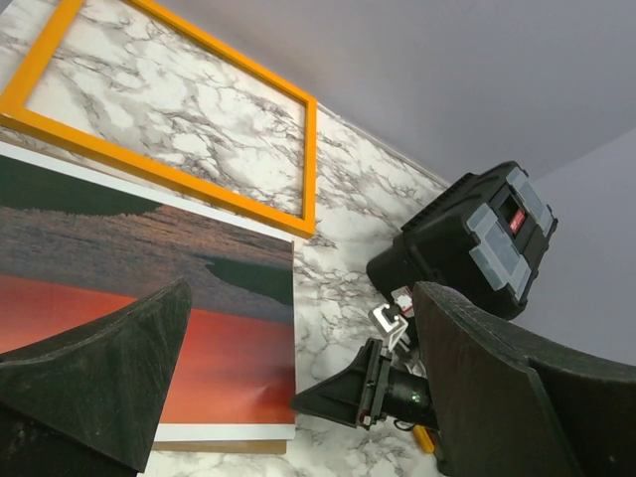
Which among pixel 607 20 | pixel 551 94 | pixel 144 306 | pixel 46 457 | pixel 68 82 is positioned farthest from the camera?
pixel 551 94

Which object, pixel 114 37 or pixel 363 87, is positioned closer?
pixel 114 37

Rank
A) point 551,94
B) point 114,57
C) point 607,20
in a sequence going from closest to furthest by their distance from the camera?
1. point 114,57
2. point 607,20
3. point 551,94

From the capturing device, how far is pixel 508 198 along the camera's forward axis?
735 millimetres

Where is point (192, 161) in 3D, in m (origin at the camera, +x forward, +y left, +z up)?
(0.577, 0.191, 0.122)

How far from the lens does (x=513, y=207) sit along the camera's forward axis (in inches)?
28.83

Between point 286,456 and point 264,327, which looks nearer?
point 286,456

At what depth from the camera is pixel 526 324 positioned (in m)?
0.965

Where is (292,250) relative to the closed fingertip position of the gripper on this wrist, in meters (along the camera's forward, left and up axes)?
(0.471, 0.038, 0.006)

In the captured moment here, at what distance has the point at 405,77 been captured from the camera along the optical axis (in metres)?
0.802

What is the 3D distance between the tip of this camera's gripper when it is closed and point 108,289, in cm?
36.8

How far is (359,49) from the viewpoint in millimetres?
752

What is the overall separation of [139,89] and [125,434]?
1.943ft

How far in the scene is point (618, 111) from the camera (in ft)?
2.818

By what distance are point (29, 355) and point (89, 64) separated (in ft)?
1.962

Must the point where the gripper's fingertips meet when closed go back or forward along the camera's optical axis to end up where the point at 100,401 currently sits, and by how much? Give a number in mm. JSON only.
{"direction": "back", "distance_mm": 62}

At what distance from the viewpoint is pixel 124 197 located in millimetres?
489

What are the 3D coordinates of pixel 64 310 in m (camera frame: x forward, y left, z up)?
(0.399, 0.266, -0.070)

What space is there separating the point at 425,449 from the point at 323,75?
720mm

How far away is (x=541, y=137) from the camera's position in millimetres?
931

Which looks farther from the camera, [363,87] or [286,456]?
[363,87]

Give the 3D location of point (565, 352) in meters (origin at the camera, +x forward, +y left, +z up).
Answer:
(0.081, -0.052, -0.023)

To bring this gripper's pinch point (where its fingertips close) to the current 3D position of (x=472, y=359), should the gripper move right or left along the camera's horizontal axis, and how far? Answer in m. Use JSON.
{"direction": "right", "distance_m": 0.043}

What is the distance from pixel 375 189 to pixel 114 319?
2.524ft

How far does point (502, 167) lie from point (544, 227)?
0.491ft

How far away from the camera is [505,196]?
71.9 cm

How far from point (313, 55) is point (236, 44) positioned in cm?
15.1
